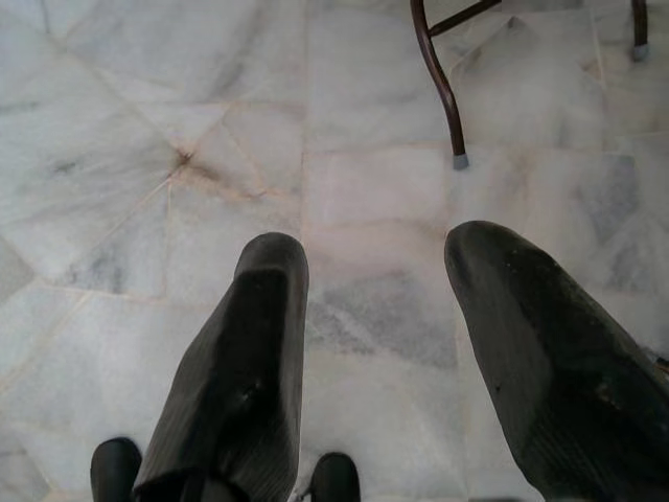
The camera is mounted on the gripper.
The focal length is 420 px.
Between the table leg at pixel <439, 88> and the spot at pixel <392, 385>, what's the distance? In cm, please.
The segment joining the table leg at pixel <439, 88> and the spot at pixel <392, 385> has a length of 50.6 cm.
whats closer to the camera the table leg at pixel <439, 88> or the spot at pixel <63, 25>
In the depth comparison of the table leg at pixel <439, 88> and the spot at pixel <63, 25>, the closer one is the table leg at pixel <439, 88>.
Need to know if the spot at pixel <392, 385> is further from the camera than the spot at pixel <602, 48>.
Nope
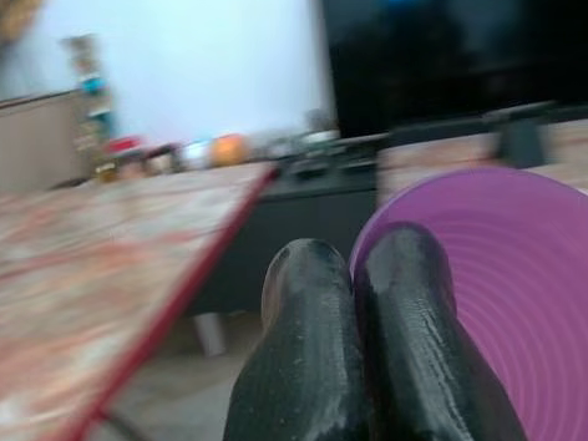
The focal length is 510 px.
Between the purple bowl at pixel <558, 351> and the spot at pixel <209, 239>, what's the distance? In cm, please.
The segment joining the purple bowl at pixel <558, 351> and the spot at pixel <209, 239> has a length of 58.5 cm.
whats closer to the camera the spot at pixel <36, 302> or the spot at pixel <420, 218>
In the depth comparison of the spot at pixel <36, 302> and the spot at pixel <420, 218>, the closer one is the spot at pixel <420, 218>.
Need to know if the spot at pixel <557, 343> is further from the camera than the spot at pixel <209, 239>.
Nope
